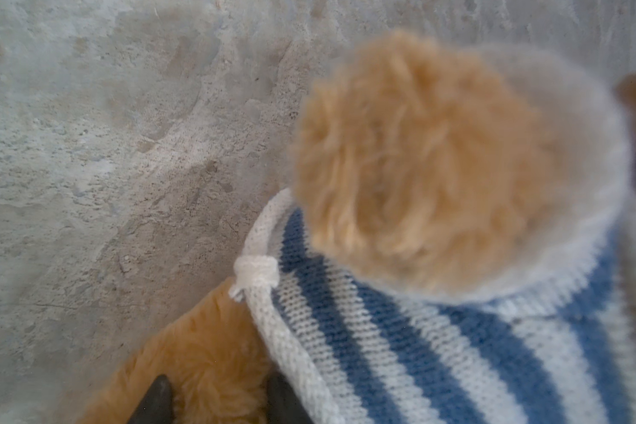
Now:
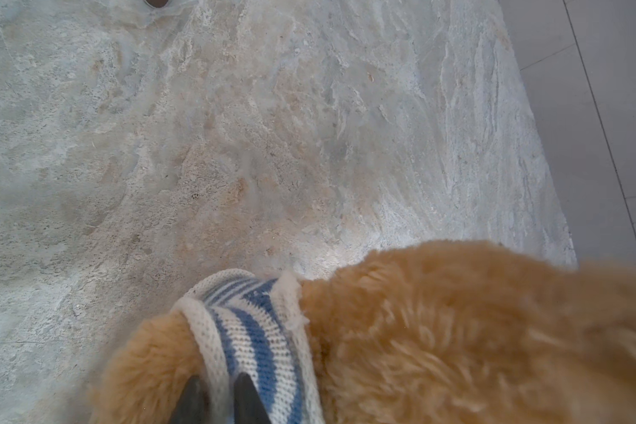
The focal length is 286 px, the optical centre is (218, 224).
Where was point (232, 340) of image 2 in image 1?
moved
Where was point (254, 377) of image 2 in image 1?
moved
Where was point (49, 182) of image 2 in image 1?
[89, 62]
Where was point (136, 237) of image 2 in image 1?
[212, 165]
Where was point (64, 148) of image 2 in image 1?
[113, 11]
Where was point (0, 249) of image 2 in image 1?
[12, 158]
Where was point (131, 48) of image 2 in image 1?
out of view
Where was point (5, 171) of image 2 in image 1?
[21, 33]
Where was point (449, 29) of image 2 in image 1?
out of view
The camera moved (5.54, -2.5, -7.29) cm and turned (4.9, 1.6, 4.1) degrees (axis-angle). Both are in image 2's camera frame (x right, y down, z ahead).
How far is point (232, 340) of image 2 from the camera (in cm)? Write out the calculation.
In image 1: it moved, so can't triangulate
Estimated depth: about 9.3 cm
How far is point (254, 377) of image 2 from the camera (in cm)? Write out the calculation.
In image 1: it moved, so can't triangulate
Estimated depth: about 9.1 cm
